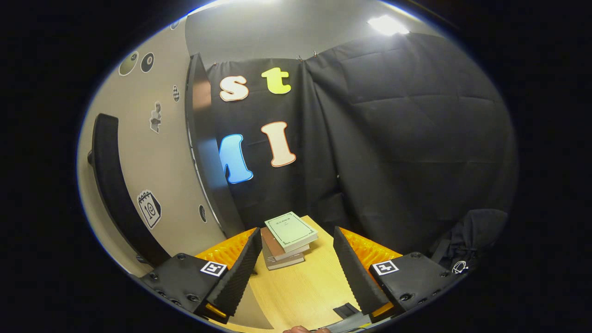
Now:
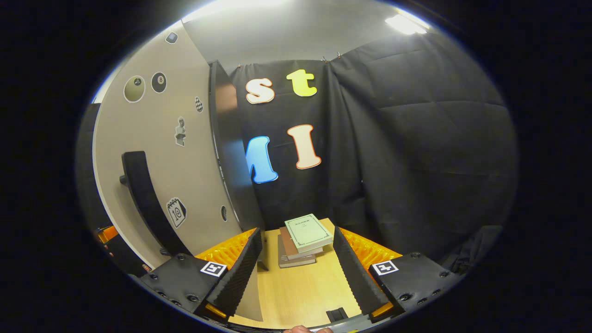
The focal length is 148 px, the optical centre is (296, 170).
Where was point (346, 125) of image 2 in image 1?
[320, 121]
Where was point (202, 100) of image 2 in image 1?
[179, 90]
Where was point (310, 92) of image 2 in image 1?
[284, 90]
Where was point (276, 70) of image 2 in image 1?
[251, 67]
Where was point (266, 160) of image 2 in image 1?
[240, 159]
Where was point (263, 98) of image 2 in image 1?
[237, 96]
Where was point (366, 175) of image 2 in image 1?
[342, 169]
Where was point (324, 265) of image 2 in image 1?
[314, 262]
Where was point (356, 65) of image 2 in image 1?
[331, 64]
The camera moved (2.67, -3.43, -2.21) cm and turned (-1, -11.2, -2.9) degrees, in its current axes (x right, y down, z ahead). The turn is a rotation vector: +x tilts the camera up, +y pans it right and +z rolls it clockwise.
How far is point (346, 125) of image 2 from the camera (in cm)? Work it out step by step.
Match in image 1: (320, 121)
Lens distortion: too large to triangulate
Depth ≈ 88.9 cm
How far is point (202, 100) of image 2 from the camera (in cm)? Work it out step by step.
Match in image 1: (179, 90)
Lens distortion: too large to triangulate
Depth ≈ 31.1 cm
